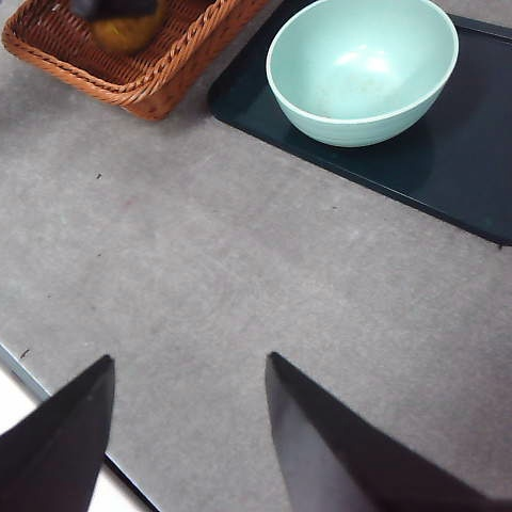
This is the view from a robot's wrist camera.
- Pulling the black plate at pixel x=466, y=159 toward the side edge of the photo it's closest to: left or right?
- right
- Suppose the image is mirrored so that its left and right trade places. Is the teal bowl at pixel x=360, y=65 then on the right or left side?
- left
